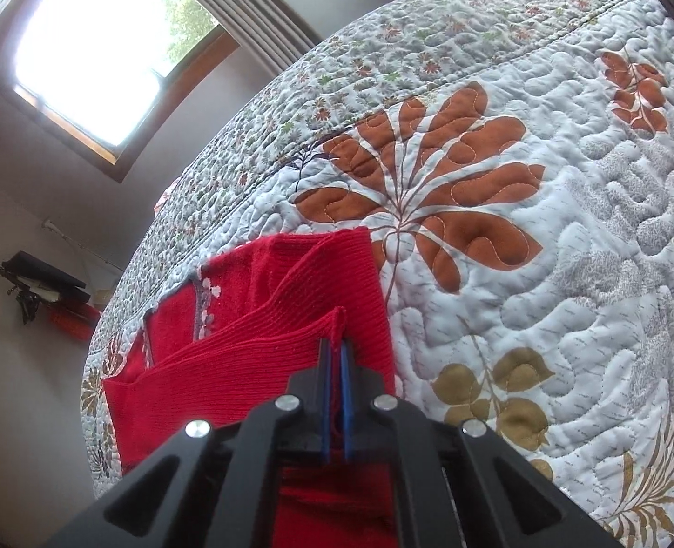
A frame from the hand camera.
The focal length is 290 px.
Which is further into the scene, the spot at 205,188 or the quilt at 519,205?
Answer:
The spot at 205,188 is deeper.
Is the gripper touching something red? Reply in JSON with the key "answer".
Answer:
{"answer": "yes"}
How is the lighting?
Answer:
Daylight lights the room, and the view outside is mostly overexposed.
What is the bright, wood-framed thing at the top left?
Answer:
A window
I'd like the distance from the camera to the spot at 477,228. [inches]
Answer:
It's about 5.1 inches away.
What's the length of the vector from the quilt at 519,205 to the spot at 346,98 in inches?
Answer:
My estimate is 6.4 inches.
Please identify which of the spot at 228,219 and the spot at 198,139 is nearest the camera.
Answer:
The spot at 228,219, it seems.
